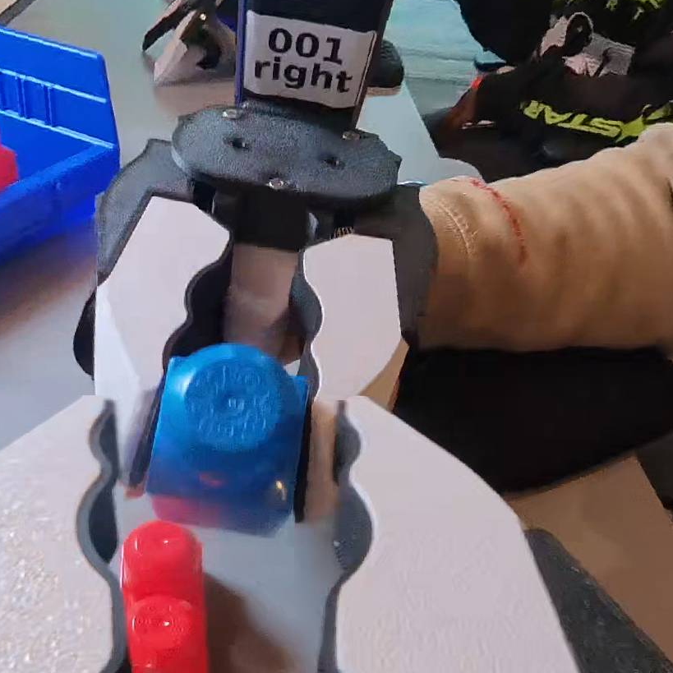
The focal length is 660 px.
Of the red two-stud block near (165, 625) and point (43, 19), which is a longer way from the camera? point (43, 19)
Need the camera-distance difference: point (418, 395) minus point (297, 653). ~11.5 cm
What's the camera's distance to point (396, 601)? ~7.9 cm
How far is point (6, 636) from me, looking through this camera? ~6.6 cm
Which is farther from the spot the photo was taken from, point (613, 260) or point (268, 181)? point (613, 260)
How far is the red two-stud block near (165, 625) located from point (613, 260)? ~30.3 cm
